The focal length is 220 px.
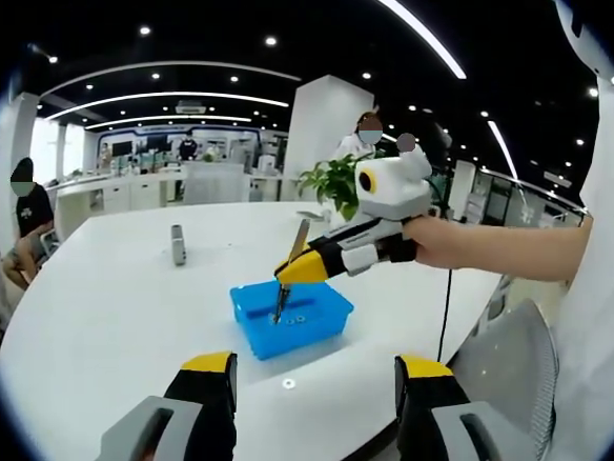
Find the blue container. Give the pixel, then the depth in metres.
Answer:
[323, 328], 0.307 metres

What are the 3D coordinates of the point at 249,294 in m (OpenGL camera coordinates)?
(-0.095, -0.103, -0.346)

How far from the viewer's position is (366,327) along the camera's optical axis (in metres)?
0.36

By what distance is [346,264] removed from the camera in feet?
0.67

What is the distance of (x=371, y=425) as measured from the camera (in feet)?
0.57

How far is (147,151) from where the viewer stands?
3955 mm

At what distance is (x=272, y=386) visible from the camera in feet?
0.74

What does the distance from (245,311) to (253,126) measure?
17.628 ft

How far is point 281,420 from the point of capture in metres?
0.18

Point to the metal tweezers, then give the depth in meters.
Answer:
(283, 300), 0.224 meters

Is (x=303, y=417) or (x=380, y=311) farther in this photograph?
(x=380, y=311)

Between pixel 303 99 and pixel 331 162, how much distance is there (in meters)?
3.08

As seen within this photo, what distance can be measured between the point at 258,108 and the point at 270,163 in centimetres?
240.3

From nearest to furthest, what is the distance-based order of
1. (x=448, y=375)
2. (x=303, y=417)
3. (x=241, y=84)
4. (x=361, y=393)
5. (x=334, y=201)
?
(x=448, y=375) < (x=303, y=417) < (x=361, y=393) < (x=334, y=201) < (x=241, y=84)

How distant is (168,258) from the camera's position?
1.628 ft

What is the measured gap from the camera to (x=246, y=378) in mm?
231

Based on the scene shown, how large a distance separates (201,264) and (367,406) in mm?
461

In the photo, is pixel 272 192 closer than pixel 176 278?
No

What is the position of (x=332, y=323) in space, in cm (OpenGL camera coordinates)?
(3.8, -14.1, -31.4)

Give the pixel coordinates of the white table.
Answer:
(117, 322)
